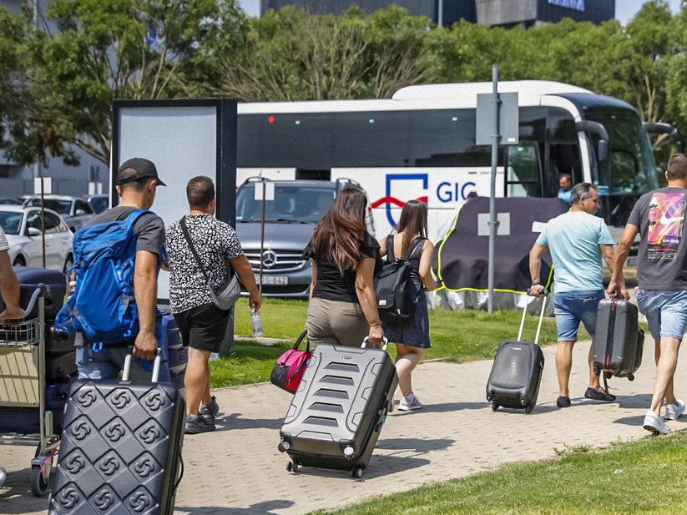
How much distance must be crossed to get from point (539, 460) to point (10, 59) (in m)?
38.1

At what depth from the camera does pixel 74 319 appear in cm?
679

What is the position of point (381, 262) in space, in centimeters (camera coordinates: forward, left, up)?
(884, -26, -3)

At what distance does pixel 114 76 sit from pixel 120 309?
3984 centimetres

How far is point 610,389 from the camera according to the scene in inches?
452

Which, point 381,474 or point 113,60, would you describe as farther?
point 113,60

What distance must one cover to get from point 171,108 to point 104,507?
6.75 meters

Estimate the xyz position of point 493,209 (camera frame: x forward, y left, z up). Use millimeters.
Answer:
(16833, -1987, 629)

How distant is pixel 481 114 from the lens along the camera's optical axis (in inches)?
668

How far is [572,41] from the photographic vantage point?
5998cm

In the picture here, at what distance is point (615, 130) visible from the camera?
2583 cm

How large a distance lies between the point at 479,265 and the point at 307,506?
11272 millimetres

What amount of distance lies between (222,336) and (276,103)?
67.9 ft

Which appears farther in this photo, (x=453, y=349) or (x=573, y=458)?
(x=453, y=349)

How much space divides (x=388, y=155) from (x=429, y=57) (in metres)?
21.9

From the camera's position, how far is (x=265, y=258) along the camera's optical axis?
19.6m

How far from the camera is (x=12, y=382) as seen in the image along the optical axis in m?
7.09

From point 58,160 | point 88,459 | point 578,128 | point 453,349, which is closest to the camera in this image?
point 88,459

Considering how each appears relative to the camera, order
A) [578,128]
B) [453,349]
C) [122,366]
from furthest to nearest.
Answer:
[578,128] > [453,349] > [122,366]

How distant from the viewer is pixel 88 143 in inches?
2021

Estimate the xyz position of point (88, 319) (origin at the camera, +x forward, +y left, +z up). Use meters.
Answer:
(6.71, 1.34, -0.33)

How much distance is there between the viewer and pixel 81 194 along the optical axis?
7349 centimetres

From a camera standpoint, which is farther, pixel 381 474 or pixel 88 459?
pixel 381 474
